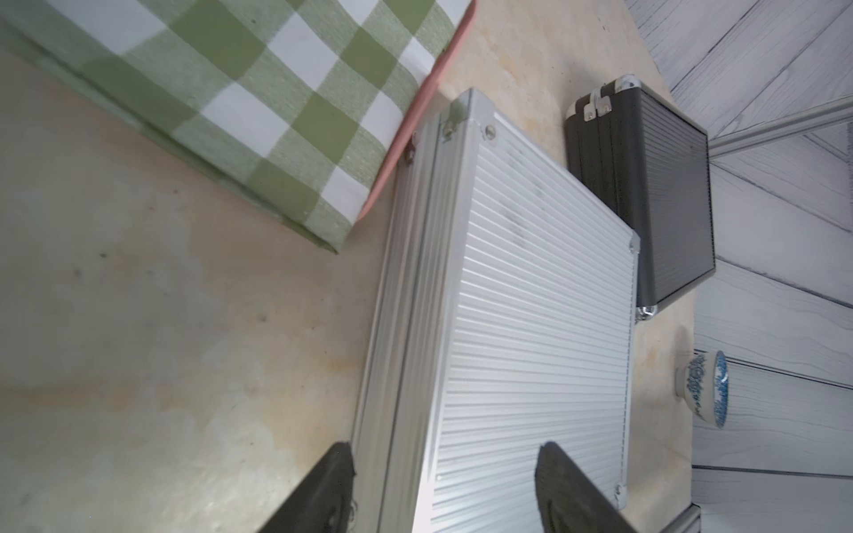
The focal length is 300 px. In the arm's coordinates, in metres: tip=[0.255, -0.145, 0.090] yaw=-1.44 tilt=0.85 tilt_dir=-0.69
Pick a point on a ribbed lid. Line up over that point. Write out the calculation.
Ribbed lid: at (532, 345)
Where the gripper would land: (341, 395)
Gap right in the picture ≈ 0.077 m
Gap up in the picture ≈ 0.024 m
Picture right, in the arm's axes = (cos(yaw), sin(yaw)) = (cos(-1.44), sin(-1.44)) = (0.130, -0.991)
Picture up, in the arm's axes = (-sin(yaw), cos(yaw)) = (0.991, 0.130)
Move = gap right * picture right + gap up * picture up = 0.077 * (0.130, -0.991) + 0.024 * (0.991, 0.130) = (0.034, -0.073) m
New position = tip + move = (0.255, -0.145) + (0.034, -0.073) = (0.289, -0.218) m
Distance to move = sqrt(0.034^2 + (-0.073)^2) = 0.081 m
Lined up before the move (within 0.02 m)? 0.081 >= 0.02, so no
